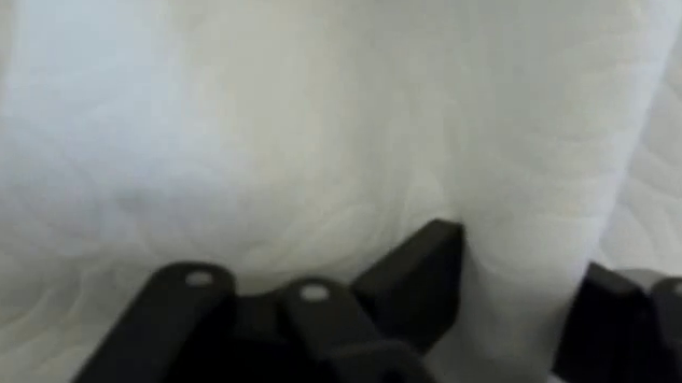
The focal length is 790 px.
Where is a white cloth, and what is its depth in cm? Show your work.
Position in the image: (284, 75)
Edge pixels: (0, 65), (602, 233)
Size in pixels = sqrt((602 - 0)^2 + (233 - 65)^2) = 625 px
Physical size ≈ 11.1 cm
Distance = focal length * physical size / size in pixels = 790 * 11.1 / 625 = 14.0 cm
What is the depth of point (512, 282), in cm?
14.2
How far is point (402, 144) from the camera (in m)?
0.155
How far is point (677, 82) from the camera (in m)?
0.161
